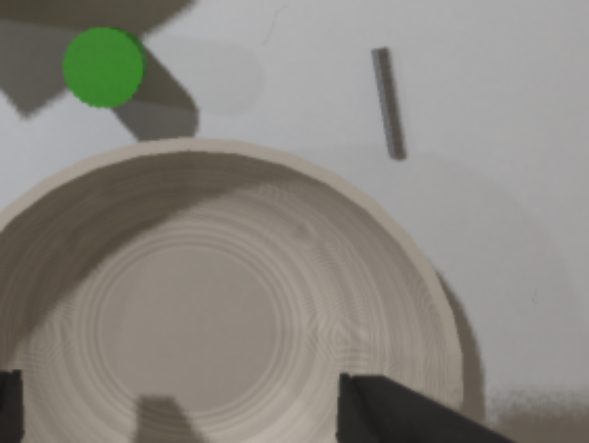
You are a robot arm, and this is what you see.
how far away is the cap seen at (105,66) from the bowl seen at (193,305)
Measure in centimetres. 7.9
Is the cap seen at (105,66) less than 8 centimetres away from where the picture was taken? no
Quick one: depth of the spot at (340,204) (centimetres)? 17.1
